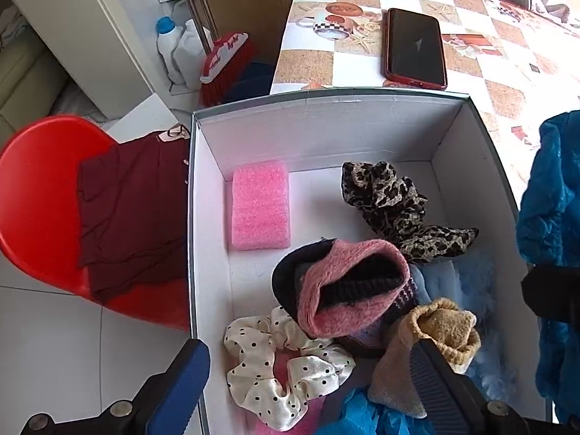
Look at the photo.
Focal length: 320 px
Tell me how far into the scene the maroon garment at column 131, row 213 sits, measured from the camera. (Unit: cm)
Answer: The depth is 53.2 cm.
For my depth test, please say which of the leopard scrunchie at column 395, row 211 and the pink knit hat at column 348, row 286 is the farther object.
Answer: The leopard scrunchie is further.
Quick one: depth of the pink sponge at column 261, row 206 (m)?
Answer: The camera is 0.254 m from the pink sponge at column 261, row 206.
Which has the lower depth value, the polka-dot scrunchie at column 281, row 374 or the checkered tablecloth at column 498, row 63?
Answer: Should be the polka-dot scrunchie.
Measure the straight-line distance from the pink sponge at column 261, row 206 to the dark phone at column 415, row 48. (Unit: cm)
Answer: I'd say 28.8 cm.
